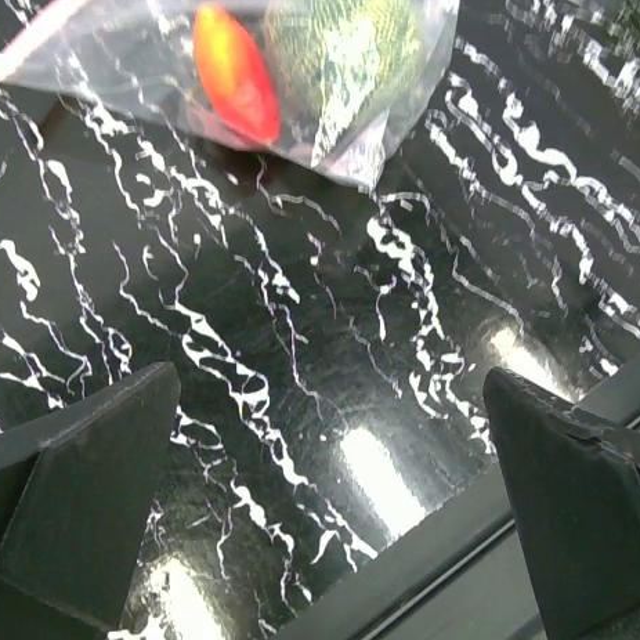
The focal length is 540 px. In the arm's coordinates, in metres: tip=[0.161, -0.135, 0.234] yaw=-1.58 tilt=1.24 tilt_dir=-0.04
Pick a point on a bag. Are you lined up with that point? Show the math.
Bag: at (310, 69)
Spot straight below the gripper: (297, 466)
Offset right in the image ≈ -0.004 m
Offset up in the image ≈ 0.253 m
Image right, in the arm's axes = (cos(yaw), sin(yaw)) = (cos(-1.58), sin(-1.58)) = (-0.009, -1.000)
Image up, in the arm's axes = (-sin(yaw), cos(yaw)) = (1.000, -0.009)
Move = offset right × image right + offset up × image up = -0.004 × (-0.009, -1.000) + 0.253 × (1.000, -0.009) = (0.253, 0.002) m
Target = tip + move = (0.161, -0.135) + (0.253, 0.002) = (0.414, -0.133) m
Length of the move = √(0.253² + 0.002²) = 0.253 m
Lined up (within 0.02 m)? 0.253 ≥ 0.02, so no
